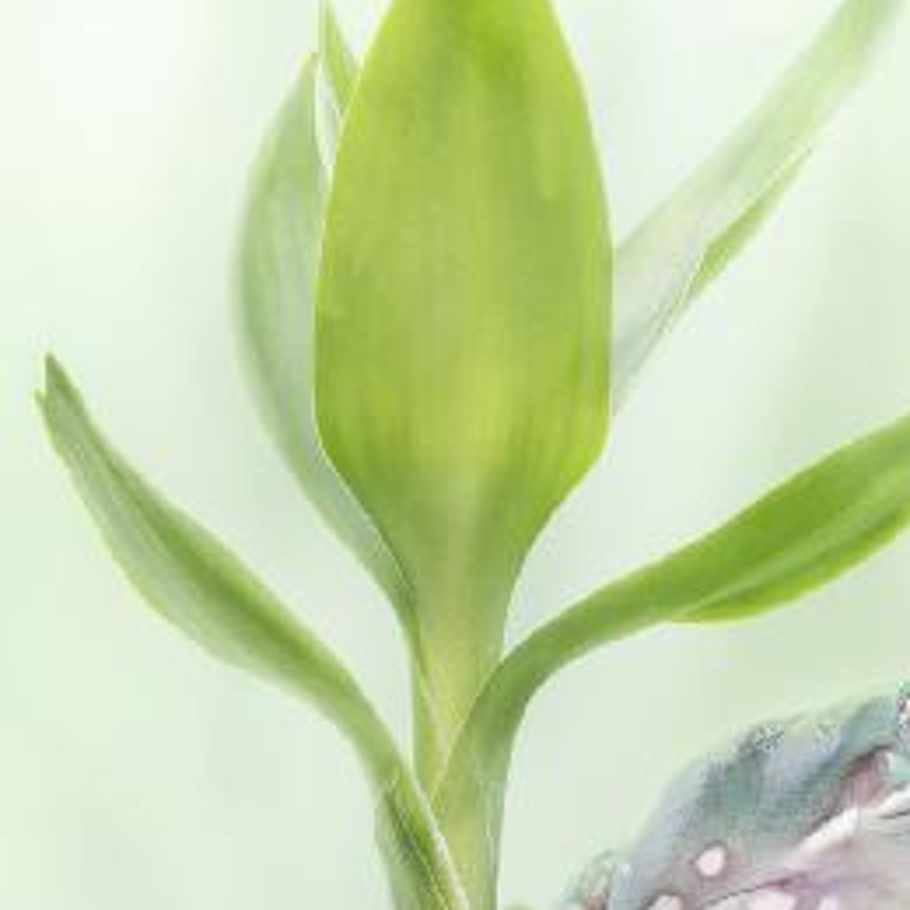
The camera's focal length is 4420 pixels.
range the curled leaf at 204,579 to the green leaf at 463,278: 4.0 cm.
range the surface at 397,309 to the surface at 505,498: 2.6 cm.
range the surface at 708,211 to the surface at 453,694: 6.3 cm.
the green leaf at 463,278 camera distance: 44.2 cm.
